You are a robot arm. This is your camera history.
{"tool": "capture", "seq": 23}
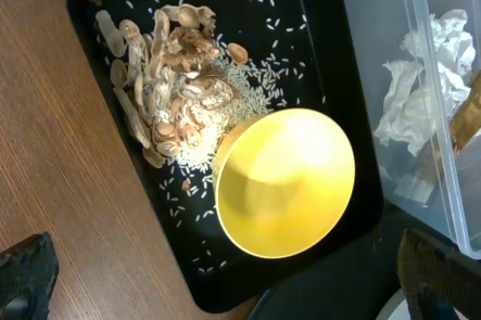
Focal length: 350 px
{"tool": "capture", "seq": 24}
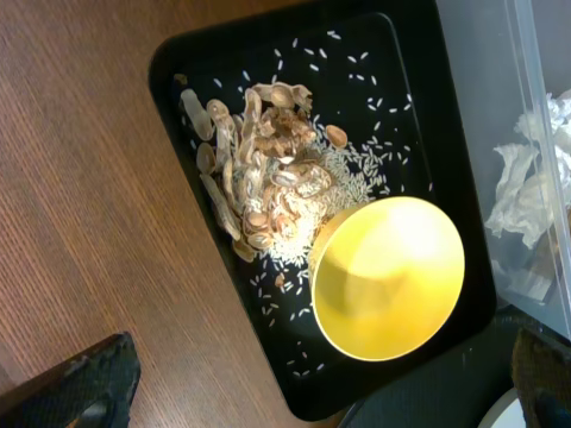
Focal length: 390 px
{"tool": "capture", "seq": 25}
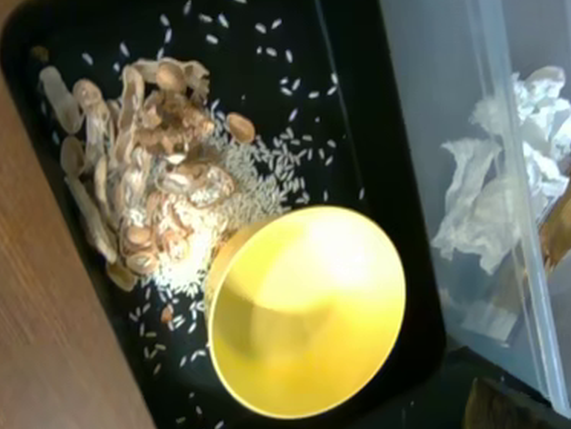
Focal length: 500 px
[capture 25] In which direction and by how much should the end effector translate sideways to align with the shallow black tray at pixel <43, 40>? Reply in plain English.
9.0 cm to the left, more or less.
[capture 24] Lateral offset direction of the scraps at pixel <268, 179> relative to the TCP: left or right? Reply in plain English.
The answer is left.
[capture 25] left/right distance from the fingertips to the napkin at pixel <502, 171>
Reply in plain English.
Should be 13.2 cm to the right.
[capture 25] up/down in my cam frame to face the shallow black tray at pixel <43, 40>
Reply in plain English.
Go up.
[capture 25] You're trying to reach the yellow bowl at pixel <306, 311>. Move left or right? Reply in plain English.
Right, I think.
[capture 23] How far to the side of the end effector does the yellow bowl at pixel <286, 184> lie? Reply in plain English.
Maybe 4.9 cm to the right.
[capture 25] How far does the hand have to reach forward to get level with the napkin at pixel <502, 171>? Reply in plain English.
Around 15.6 cm forward.
